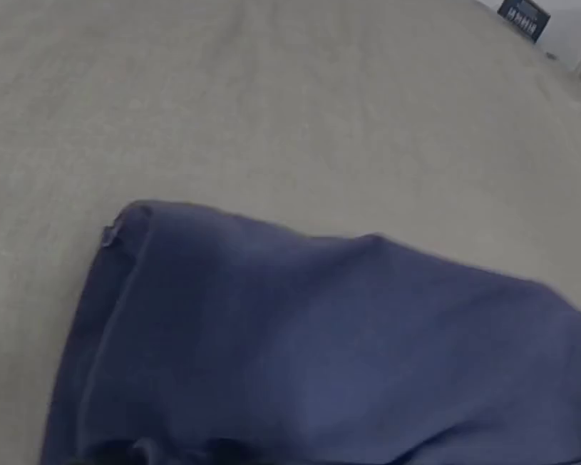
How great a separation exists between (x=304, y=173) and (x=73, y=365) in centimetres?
14.7

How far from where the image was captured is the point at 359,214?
0.21m

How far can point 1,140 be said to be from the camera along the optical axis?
0.15 metres

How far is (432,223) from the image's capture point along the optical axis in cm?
24.0

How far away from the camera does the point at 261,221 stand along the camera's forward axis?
18.0 cm

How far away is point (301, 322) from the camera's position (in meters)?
0.16

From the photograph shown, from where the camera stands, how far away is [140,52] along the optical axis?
0.22m

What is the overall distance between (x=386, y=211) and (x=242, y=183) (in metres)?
0.08

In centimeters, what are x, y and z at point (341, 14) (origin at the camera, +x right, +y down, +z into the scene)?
(6.2, -21.8, 37.9)

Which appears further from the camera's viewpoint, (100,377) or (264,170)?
(264,170)

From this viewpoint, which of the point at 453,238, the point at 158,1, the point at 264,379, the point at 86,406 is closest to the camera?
the point at 86,406

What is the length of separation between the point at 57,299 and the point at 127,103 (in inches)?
4.51

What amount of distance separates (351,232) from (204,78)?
0.12 m

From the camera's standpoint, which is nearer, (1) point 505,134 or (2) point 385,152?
(2) point 385,152

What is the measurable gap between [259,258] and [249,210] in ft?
0.10

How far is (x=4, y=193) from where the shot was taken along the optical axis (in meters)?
0.14

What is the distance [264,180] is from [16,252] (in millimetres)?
119

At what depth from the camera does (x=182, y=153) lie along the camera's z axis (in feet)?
0.61

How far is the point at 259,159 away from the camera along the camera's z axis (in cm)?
20.6

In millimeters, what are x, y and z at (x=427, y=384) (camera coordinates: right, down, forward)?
(67, 67, 177)

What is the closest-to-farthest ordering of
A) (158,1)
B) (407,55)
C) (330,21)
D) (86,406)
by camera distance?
(86,406) → (158,1) → (330,21) → (407,55)

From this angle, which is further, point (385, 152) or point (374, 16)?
point (374, 16)

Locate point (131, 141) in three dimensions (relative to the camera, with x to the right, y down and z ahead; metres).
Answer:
(-0.073, -0.045, 0.179)
